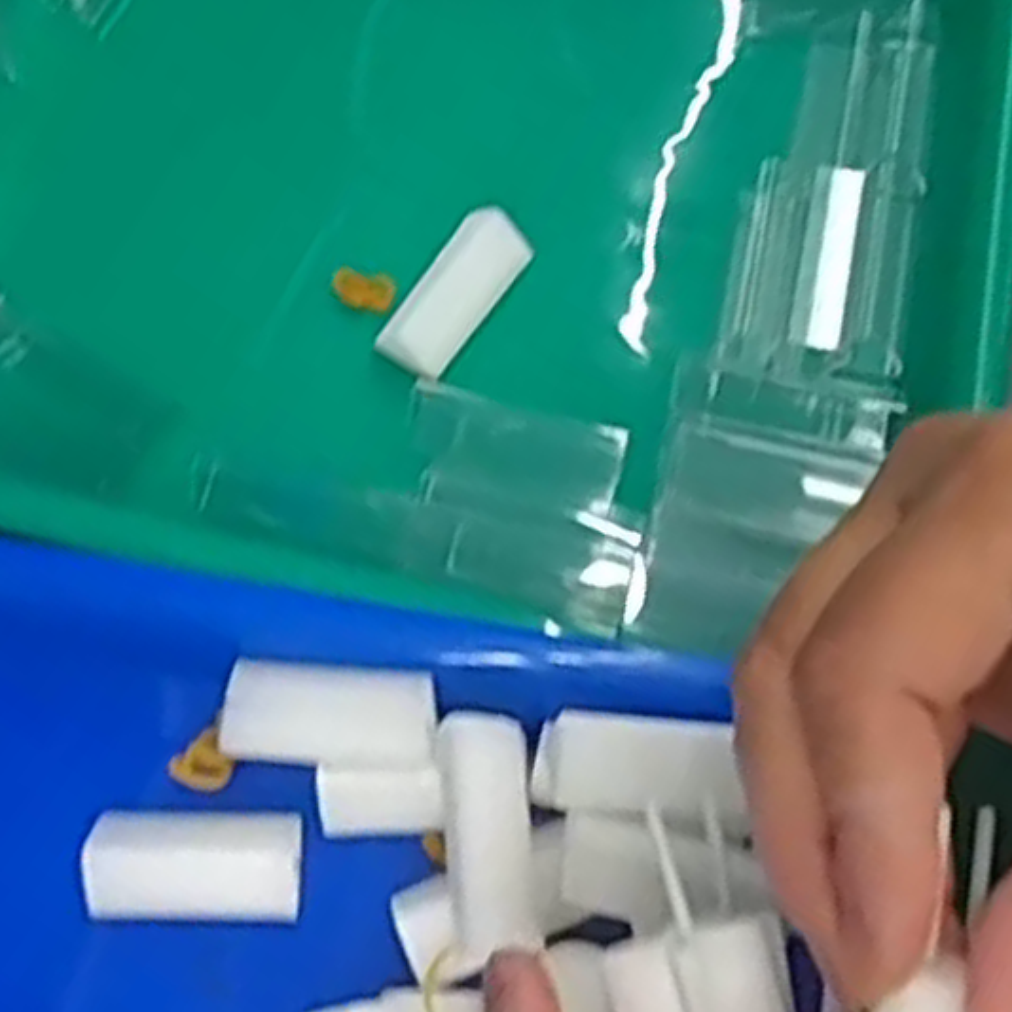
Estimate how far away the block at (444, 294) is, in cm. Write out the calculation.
Endpoints: (510, 217), (398, 367)
True span ≈ 4.9 cm
Apparent span = √((510 − 398)² + (367 − 217)²) = 187 px
Focal length ≈ 1340 px
Distance from the camera = focal length × true span / apparent span = 1340 × 4.9 / 187 = 35.1 cm
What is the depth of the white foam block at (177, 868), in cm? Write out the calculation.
Endpoints: (79, 867), (301, 867)
True span ≈ 4.8 cm
Apparent span = 301 − 79 = 222 px
Distance from the camera = focal length × true span / apparent span = 1340 × 4.8 / 222 = 29.0 cm
